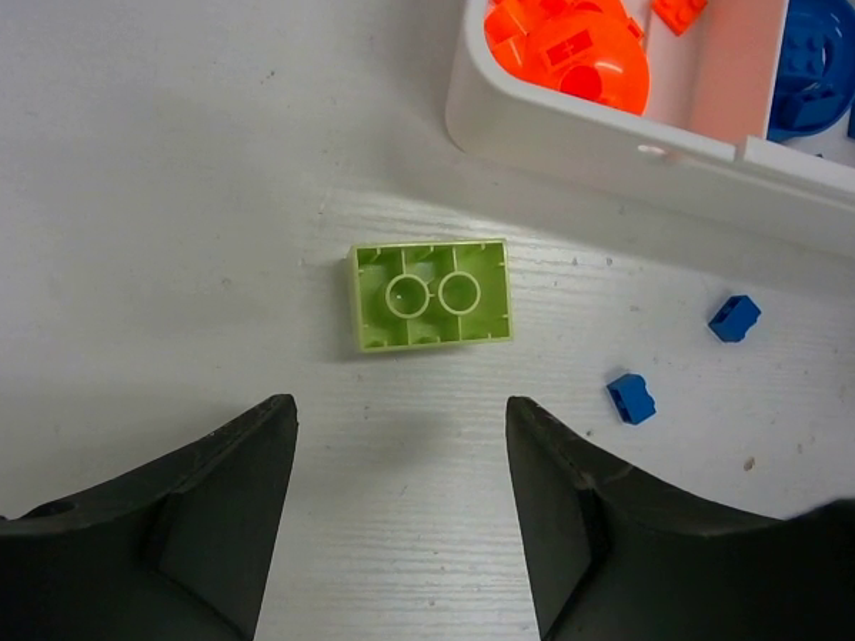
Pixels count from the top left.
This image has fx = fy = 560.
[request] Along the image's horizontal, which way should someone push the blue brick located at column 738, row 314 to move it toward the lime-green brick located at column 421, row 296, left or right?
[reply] left
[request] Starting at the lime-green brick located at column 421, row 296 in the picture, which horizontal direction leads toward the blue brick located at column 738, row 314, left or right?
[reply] right
